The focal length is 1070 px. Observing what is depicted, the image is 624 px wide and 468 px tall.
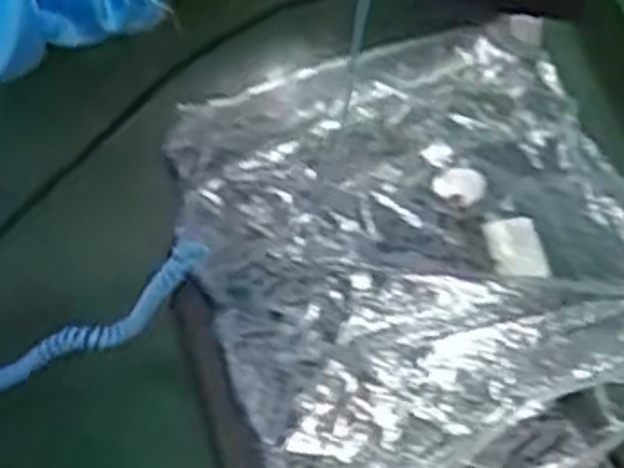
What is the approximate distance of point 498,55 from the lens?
56.8 cm

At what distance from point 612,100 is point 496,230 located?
130mm

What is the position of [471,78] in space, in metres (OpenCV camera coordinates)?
(0.085, -0.084, 0.572)

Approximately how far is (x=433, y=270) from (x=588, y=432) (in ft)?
0.32

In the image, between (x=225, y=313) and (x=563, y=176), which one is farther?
(x=563, y=176)

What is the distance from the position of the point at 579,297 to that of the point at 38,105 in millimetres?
358

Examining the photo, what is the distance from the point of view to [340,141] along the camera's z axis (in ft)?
1.70

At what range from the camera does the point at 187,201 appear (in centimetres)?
52.7

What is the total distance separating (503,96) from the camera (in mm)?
567

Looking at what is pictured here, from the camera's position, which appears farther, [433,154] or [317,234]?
[433,154]

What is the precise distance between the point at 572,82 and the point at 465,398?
0.23m

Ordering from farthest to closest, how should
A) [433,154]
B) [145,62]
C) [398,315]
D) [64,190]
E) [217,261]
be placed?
[64,190]
[145,62]
[433,154]
[217,261]
[398,315]

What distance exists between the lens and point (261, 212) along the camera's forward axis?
494 mm

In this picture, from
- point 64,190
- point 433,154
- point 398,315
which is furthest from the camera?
point 64,190

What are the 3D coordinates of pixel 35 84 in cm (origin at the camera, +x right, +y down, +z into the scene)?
(-15.9, -8.7, 64.6)

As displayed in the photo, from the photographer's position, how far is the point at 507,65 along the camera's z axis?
0.57 m

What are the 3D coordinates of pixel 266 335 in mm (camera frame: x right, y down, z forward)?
(-19, 42, 448)

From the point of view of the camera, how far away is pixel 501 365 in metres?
0.42

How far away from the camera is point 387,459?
1.312 feet

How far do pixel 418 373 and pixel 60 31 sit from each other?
0.599 ft

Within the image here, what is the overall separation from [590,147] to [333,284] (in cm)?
16.2

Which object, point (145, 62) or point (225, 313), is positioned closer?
point (225, 313)

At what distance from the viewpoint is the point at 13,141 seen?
2.193 ft
